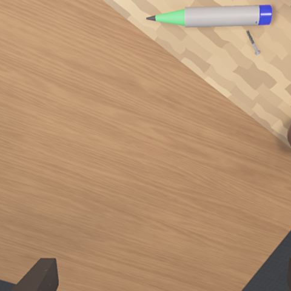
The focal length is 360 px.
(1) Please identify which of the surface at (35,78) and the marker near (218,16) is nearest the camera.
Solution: the marker near (218,16)
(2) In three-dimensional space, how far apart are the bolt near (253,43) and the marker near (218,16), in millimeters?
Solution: 49 mm
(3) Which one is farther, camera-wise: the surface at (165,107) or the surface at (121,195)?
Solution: the surface at (121,195)
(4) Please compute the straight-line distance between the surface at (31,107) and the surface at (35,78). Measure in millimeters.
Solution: 37 mm
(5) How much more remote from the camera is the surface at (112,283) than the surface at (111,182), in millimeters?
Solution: 99 mm
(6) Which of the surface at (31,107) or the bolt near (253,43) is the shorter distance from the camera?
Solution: the bolt near (253,43)
